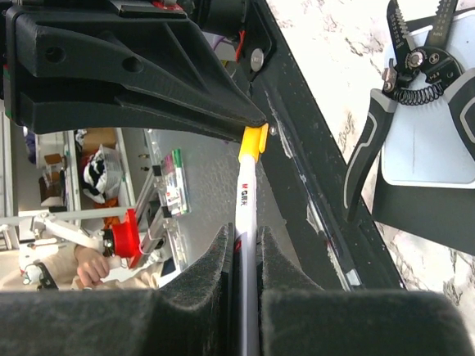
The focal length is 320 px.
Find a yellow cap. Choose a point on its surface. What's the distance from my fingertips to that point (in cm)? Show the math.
Where the fingertips would meet: at (252, 231), depth: about 14.9 cm
Yellow cap: at (255, 137), depth: about 19.2 cm
Ahead = object depth - fingertip depth = 19.2 - 14.9 = 4.3 cm
Right of the fingertips: about 0.1 cm
Down from the fingertips: about -5.0 cm
Straight-line distance = sqrt(ahead^2 + right^2 + down^2) = sqrt(4.3^2 + 0.1^2 + (-5.0)^2) = 6.6 cm
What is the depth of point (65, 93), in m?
0.16
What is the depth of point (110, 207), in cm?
208.5
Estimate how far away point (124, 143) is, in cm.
232.7
